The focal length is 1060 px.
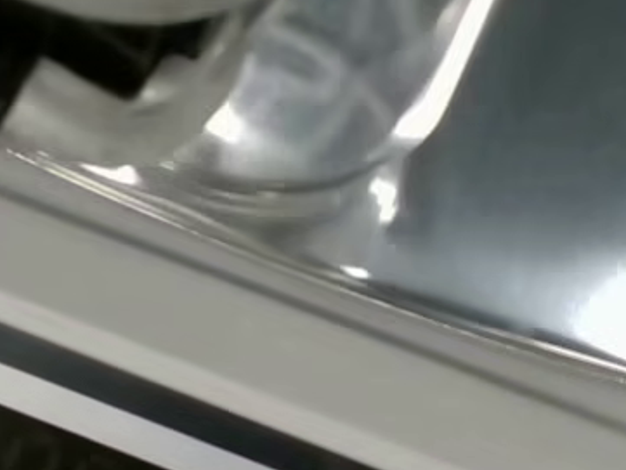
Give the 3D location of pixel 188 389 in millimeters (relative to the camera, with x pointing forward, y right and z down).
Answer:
(175, -21, 26)

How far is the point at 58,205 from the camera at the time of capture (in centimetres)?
18.5

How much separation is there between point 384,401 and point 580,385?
37 millimetres

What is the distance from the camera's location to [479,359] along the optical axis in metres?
0.189

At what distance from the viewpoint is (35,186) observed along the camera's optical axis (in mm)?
185

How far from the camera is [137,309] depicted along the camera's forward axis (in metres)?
0.178

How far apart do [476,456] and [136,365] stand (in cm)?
5.9

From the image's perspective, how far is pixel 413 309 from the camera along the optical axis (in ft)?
0.621

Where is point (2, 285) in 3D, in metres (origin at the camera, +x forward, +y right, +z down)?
(0.175, -0.052, 0.008)

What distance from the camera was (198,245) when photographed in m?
0.188

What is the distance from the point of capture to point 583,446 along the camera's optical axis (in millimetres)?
183

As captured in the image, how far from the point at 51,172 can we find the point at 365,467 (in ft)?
0.245

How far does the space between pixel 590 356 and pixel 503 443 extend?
0.024m

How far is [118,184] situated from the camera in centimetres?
18.7

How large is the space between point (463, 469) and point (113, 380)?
0.060 meters

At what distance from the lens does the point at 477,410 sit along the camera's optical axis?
182mm

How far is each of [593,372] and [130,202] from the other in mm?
87

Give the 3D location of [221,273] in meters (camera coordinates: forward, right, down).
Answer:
(0.186, -0.016, 0.007)
